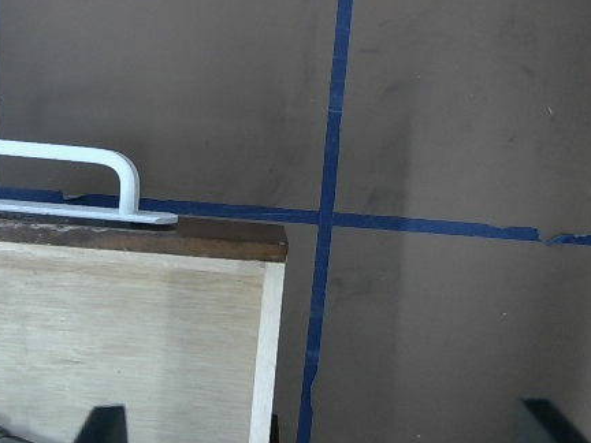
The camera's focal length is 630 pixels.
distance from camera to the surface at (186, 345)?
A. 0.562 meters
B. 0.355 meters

B

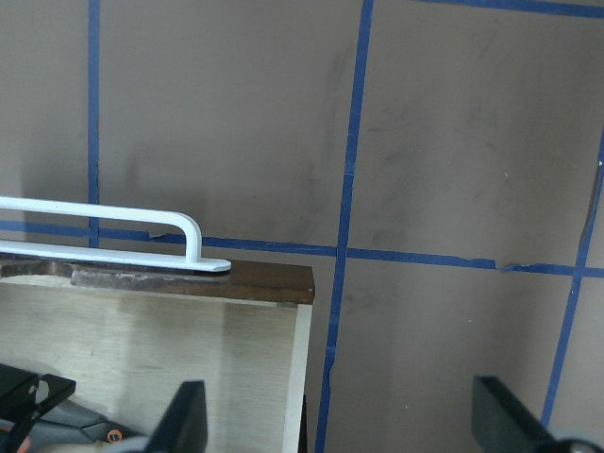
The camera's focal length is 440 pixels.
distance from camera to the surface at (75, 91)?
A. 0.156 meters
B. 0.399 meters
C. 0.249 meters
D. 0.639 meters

B

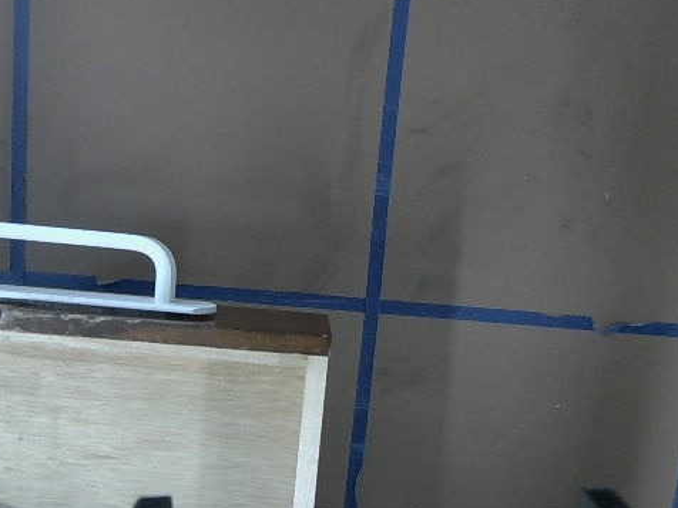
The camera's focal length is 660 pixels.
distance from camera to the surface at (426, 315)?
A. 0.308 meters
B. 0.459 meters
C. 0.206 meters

B

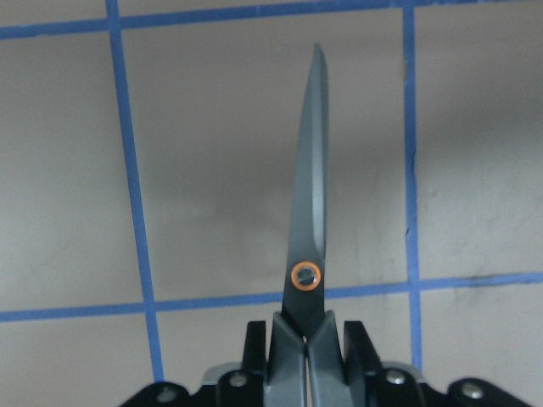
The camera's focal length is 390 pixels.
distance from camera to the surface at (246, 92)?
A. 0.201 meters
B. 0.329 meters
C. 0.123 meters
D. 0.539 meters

B

